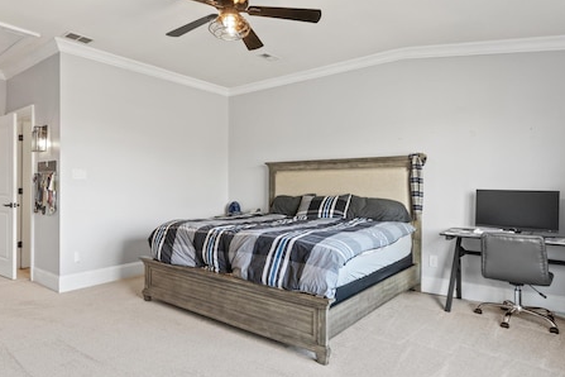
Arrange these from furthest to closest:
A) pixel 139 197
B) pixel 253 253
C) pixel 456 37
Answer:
pixel 139 197 → pixel 456 37 → pixel 253 253

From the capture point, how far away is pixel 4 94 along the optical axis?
4863 millimetres

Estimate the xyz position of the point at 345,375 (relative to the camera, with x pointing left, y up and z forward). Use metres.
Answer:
(-0.38, -1.15, 2.53)

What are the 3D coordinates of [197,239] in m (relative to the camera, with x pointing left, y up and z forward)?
(0.74, -0.44, 3.39)

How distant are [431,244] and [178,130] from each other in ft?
11.4

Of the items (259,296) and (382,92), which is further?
(382,92)

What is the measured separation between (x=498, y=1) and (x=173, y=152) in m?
3.88

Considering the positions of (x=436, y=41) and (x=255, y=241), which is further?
(x=436, y=41)

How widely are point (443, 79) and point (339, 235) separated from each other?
7.82ft

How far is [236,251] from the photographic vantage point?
3.12 meters

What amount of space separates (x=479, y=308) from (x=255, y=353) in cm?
231

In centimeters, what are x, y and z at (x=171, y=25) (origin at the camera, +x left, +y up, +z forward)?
(106, 153, 365)

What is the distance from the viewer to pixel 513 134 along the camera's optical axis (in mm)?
4187

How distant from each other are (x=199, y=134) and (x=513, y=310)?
4231 millimetres

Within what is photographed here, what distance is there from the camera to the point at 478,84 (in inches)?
170

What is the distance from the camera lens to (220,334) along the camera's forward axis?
3.06 m

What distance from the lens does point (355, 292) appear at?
3.19 m

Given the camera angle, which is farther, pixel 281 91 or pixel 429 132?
pixel 281 91

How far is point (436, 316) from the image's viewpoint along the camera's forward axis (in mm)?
3736

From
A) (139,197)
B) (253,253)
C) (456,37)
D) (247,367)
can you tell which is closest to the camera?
(247,367)

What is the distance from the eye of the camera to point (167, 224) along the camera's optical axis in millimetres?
3761

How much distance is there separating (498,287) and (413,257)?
0.80m

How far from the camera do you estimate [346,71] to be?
5.08 metres
